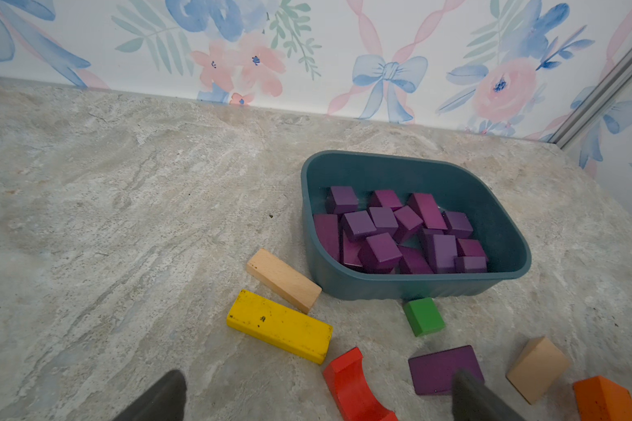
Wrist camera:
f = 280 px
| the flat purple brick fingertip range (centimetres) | 18.7 |
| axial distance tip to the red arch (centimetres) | 7.7 |
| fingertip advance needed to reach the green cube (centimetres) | 14.3 |
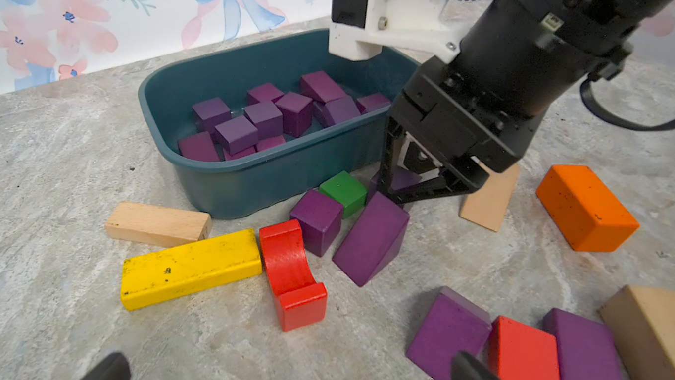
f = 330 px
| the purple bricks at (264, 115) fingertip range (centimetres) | 24.3 |
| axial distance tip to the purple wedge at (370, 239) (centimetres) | 12.2 |
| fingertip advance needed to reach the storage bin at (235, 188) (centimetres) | 14.2 |
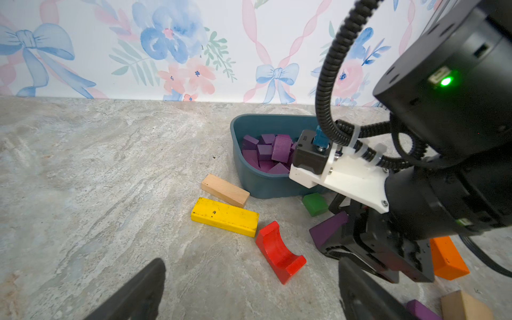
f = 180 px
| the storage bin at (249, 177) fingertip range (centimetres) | 16.7 |
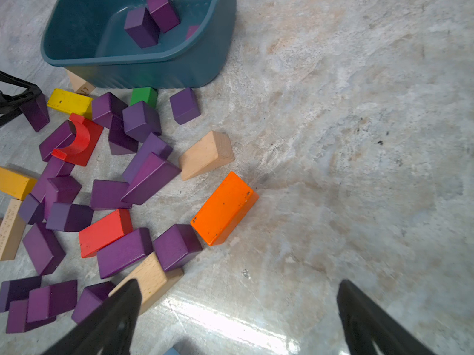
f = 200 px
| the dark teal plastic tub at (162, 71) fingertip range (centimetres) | 23.2 |
